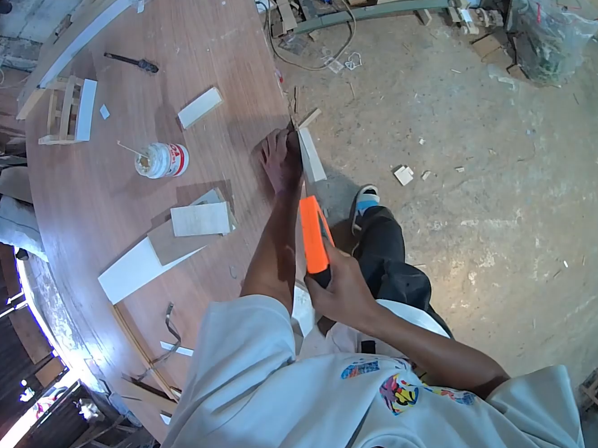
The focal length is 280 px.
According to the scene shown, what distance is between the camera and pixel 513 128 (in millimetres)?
1116

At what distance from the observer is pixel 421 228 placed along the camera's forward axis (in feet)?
4.29

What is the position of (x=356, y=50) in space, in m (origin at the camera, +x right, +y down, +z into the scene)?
(0.268, -0.880, 1.182)

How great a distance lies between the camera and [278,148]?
537mm

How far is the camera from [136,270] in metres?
0.71

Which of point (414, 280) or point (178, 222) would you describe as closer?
point (414, 280)

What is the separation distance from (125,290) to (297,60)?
1.29 m

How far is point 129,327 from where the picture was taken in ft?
2.60

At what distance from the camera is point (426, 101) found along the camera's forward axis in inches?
46.75

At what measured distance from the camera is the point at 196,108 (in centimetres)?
59.5

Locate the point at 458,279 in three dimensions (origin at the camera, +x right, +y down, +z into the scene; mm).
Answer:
(884, 319, 1342)

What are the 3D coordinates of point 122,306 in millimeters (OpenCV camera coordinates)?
(-615, 281, 782)

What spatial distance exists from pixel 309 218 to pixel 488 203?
4.298 feet

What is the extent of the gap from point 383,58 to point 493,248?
121.0 cm

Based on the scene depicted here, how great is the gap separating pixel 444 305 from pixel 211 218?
136.6 cm

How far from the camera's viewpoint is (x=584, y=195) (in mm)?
1112

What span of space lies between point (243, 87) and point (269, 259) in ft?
1.38

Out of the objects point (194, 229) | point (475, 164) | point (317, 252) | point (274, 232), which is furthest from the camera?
point (475, 164)

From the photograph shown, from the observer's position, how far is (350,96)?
1.25 metres

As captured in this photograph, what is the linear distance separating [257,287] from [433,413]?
0.27 m

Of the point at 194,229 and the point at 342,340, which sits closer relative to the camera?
the point at 342,340

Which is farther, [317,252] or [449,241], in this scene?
[449,241]

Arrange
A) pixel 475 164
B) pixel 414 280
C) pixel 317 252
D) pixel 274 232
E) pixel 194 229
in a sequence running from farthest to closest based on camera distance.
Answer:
1. pixel 475 164
2. pixel 194 229
3. pixel 414 280
4. pixel 274 232
5. pixel 317 252
